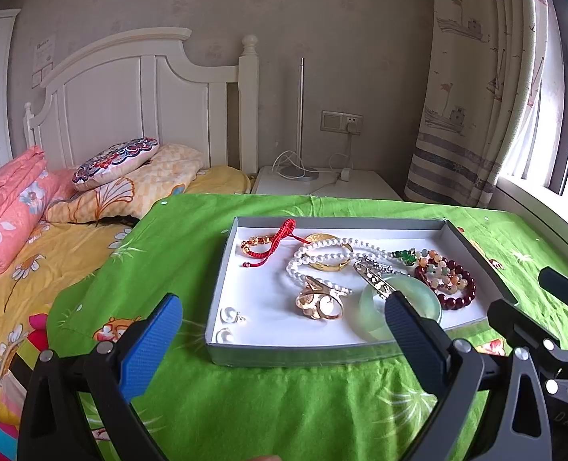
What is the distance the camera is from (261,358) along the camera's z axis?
148mm

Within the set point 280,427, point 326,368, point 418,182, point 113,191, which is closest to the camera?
point 280,427

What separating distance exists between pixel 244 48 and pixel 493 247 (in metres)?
0.983

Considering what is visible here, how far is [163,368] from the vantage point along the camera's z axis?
0.146 m

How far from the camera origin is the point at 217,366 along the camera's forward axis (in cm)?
15.5

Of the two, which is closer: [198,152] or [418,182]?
[418,182]

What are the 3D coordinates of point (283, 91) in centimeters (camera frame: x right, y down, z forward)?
(-0.2, -55.3, 87.1)

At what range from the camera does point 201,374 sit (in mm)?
147

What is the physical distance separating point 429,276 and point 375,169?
894mm

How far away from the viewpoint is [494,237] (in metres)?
0.316

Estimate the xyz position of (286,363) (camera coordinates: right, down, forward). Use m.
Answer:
(0.002, 0.092, 0.153)

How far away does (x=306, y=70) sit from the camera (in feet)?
2.698

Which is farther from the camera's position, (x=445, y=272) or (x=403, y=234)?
(x=403, y=234)

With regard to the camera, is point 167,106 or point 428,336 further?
point 167,106

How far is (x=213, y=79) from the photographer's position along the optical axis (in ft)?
2.637

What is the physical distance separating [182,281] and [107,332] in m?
0.094

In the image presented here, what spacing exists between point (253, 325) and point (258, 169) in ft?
2.978

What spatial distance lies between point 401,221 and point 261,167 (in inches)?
31.88

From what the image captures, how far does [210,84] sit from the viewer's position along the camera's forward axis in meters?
0.817

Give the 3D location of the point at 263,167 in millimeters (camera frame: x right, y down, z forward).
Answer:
(-88, -269, 1022)

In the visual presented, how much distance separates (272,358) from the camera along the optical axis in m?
0.149

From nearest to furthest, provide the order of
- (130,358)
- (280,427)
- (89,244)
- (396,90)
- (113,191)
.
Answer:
(130,358) < (280,427) < (89,244) < (113,191) < (396,90)

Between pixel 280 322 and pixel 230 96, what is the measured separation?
3.029 ft
